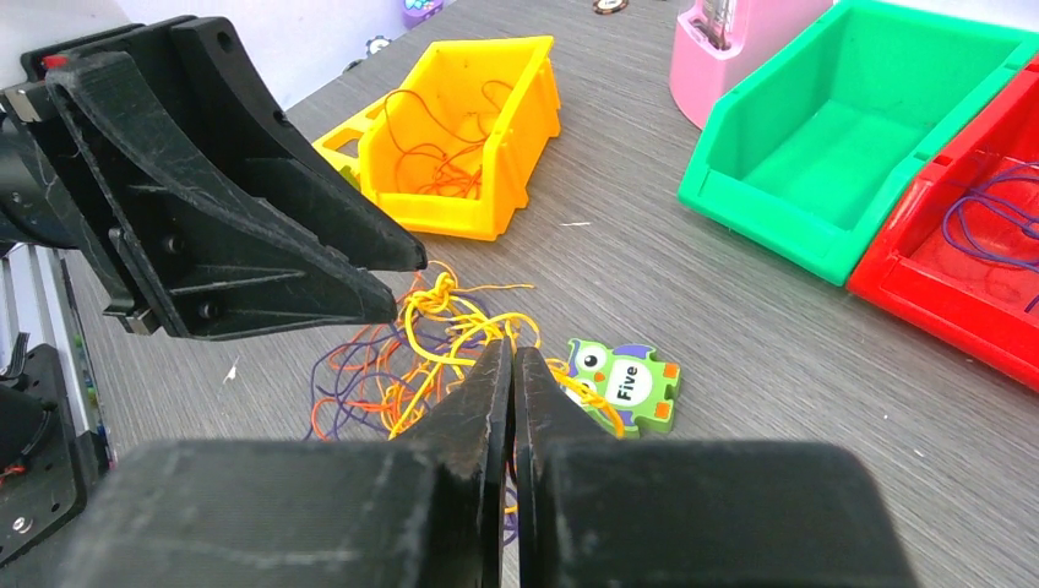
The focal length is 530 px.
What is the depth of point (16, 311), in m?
0.52
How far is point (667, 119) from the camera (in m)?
0.46
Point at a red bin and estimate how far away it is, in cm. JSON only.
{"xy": [964, 294], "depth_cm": 26.0}
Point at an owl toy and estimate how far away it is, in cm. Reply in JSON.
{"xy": [629, 379], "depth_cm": 30.8}
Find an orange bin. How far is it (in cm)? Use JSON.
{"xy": [452, 135], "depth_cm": 47.8}
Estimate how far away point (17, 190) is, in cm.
18.1
